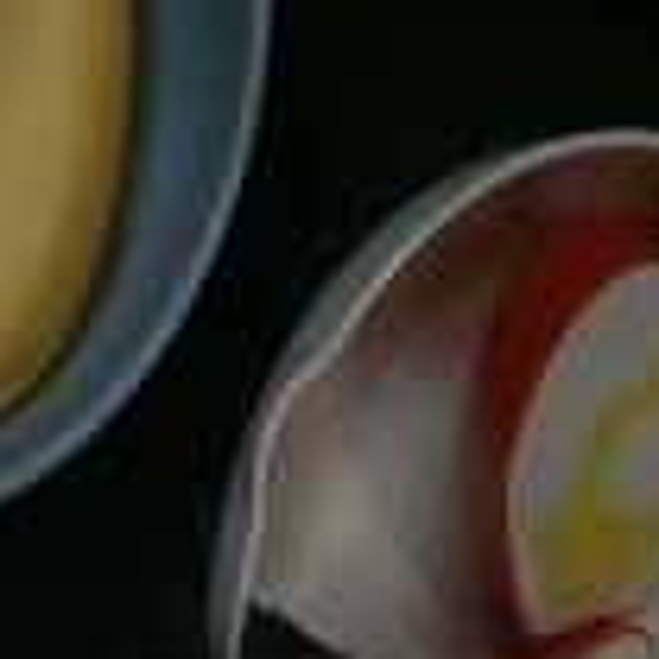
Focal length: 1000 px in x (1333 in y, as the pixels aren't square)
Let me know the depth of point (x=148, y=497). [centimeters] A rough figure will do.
19 centimeters
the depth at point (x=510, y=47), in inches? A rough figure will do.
9 inches
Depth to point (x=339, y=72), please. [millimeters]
214 millimeters
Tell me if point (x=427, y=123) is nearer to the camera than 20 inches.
Yes
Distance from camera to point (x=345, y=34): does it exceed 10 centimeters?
Yes
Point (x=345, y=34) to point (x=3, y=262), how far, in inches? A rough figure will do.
4 inches
